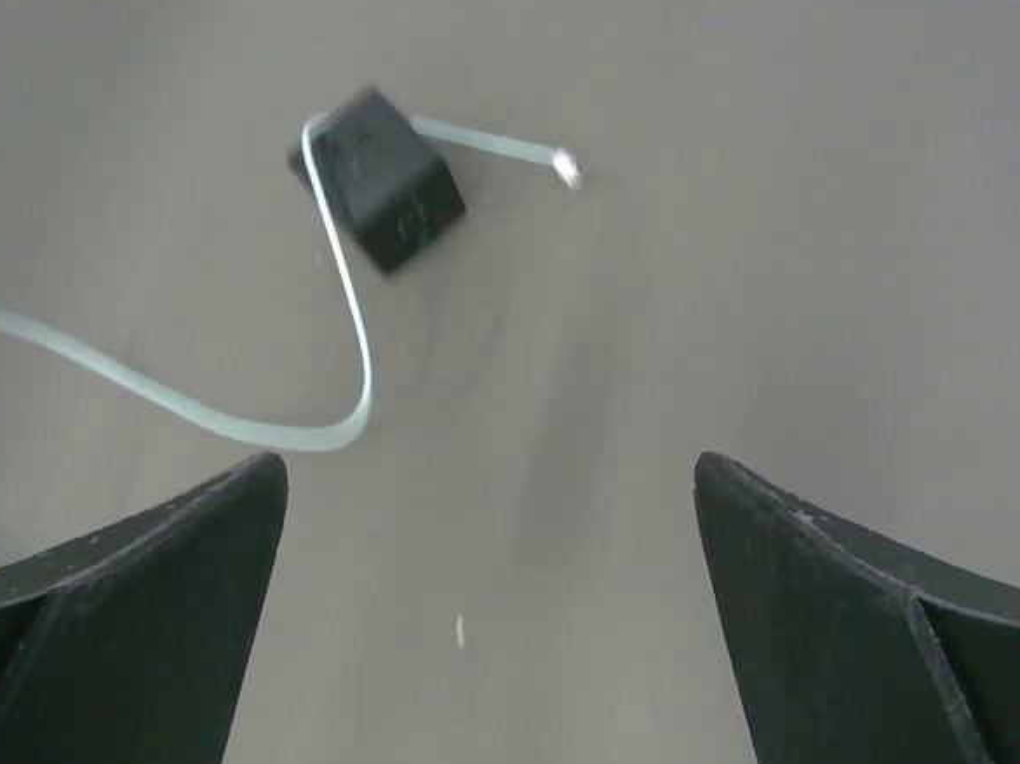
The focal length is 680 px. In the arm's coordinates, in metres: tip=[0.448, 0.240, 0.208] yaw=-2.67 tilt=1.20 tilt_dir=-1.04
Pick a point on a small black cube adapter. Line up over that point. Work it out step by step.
Small black cube adapter: at (389, 187)
Spot straight below the gripper: (553, 543)
Error right in the picture ≈ -0.069 m
Error up in the picture ≈ 0.159 m
Picture right, in the arm's axes = (cos(yaw), sin(yaw)) = (cos(-2.67), sin(-2.67)) = (-0.891, -0.454)
Picture up, in the arm's axes = (-sin(yaw), cos(yaw)) = (0.454, -0.891)
Move = error right * picture right + error up * picture up = -0.069 * (-0.891, -0.454) + 0.159 * (0.454, -0.891) = (0.134, -0.110) m
Target = tip + move = (0.448, 0.240) + (0.134, -0.110) = (0.582, 0.130) m
Distance to move = sqrt(0.134^2 + (-0.110)^2) = 0.173 m
Already lined up (within 0.02 m)? 0.173 >= 0.02, so no
